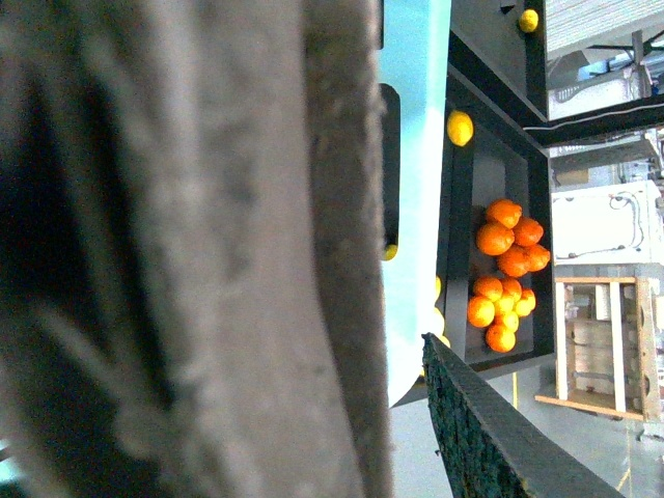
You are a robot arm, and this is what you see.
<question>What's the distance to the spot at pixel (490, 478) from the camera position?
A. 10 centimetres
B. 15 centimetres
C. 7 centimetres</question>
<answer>C</answer>
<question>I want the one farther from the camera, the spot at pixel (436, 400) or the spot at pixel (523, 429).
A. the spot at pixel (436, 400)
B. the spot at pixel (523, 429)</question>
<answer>A</answer>
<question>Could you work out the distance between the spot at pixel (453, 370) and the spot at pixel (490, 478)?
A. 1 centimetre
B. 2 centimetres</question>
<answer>B</answer>
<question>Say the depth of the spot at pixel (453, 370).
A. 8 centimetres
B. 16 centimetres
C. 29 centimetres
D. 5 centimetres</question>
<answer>A</answer>
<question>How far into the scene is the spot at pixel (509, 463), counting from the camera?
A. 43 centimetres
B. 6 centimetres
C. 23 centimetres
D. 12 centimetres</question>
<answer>B</answer>
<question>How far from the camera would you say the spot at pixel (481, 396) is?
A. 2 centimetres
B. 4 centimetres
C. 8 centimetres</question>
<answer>C</answer>
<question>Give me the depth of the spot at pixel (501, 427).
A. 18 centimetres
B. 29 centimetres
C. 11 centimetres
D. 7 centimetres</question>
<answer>D</answer>
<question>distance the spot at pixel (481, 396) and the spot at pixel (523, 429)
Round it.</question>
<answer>1 centimetre.</answer>
